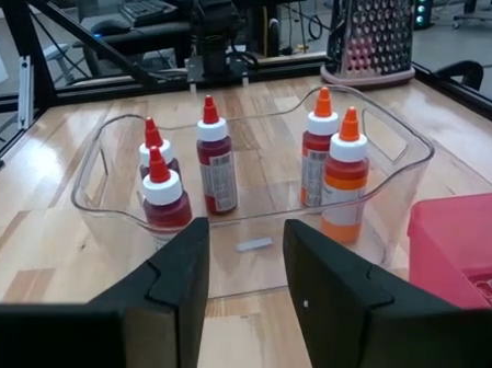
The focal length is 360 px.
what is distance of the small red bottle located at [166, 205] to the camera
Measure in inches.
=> 10.0 in
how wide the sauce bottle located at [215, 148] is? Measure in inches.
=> 1.2 in
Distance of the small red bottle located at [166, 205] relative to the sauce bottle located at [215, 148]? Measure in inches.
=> 3.5 in
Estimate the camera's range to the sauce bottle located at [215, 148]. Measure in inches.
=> 12.7 in
